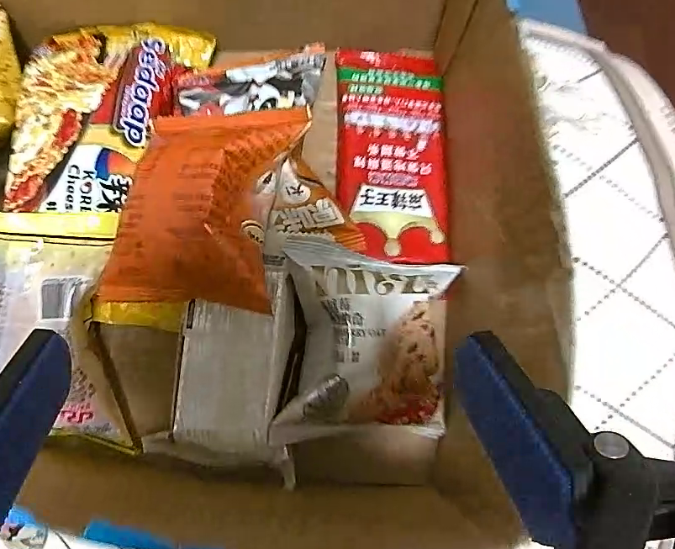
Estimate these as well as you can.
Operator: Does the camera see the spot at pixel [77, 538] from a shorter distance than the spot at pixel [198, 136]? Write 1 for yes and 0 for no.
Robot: 1
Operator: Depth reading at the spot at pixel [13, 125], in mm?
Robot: 233 mm from the camera.
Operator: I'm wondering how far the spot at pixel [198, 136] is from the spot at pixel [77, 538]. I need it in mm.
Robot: Roughly 161 mm.
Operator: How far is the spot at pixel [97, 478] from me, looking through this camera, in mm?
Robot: Somewhere near 195 mm.
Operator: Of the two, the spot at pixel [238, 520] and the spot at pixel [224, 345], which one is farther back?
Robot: The spot at pixel [224, 345] is the more distant one.
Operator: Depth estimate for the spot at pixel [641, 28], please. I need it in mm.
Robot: I'd say 1088 mm.
